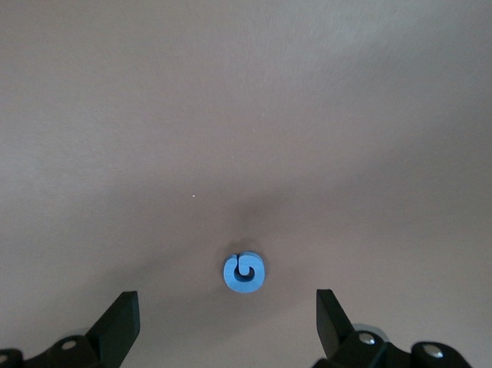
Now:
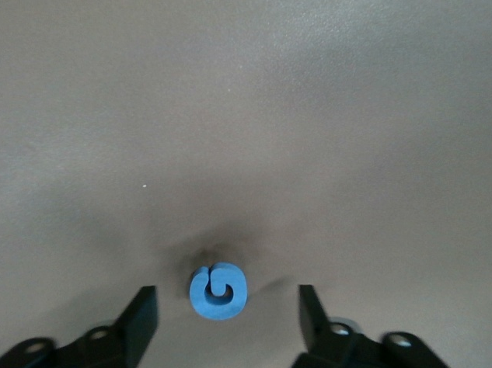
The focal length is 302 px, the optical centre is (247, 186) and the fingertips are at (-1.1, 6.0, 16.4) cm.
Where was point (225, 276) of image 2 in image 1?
[249, 261]
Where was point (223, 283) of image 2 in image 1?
[247, 266]
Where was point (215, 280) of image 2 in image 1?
[242, 264]
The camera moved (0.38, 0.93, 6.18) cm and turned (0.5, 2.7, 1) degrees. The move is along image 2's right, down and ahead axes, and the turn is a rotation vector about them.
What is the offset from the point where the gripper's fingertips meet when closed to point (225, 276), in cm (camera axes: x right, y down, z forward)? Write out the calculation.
Match in image 1: (249, 261)
Lens distortion: small
Without the rotation = (249, 261) rotated by (-0.5, -2.7, -1) degrees = (236, 264)
Disparity in y = 264 − 276 = -12 px
Pixels from centre = 264 − 186 = 78 px
Depth = (focal length × move down − pixels from centre × move ahead) / disparity = (302 × 0.93 − 78 × 6.18) / (-12) = (280.86 − 482.04) / (-12) = -201.18 / (-12) = 16.8 cm
Right of the camera = (x − centre x) × depth / focal length = (225 − 247) × 16.8 / 302 = -1.2 cm
Down from the camera = (y − centre y) × depth / focal length = (276 − 186) × 16.8 / 302 = 5.0 cm
Offset = (right, down, depth) − fingertips = (-1.2, 5.0, 16.8) − (-1.1, 6.0, 16.4) = (-0.1, -1.0, 0.4) cm
If I closed now, would that point be between the fingertips? maybe
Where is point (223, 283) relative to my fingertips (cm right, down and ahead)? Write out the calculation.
Match in image 1: (247, 266)
Lens distortion: small
Without the rotation = (247, 266) rotated by (-0.5, -2.7, -1) degrees = (234, 269)
Disparity in y = 269 − 283 = -14 px
Pixels from centre = 269 − 186 = 83 px
Depth = (focal length × move down − pixels from centre × move ahead) / disparity = (302 × 0.93 − 83 × 6.18) / (-14) = (280.86 − 512.94) / (-14) = -232.08 / (-14) = 16.6 cm
Right of the camera = (x − centre x) × depth / focal length = (223 − 247) × 16.6 / 302 = -1.3 cm
Down from the camera = (y − centre y) × depth / focal length = (283 − 186) × 16.6 / 302 = 5.3 cm
Offset = (right, down, depth) − fingertips = (-1.3, 5.3, 16.6) − (-1.1, 6.0, 16.4) = (-0.2, -0.7, 0.2) cm
If I closed now, would that point be between the fingertips? yes
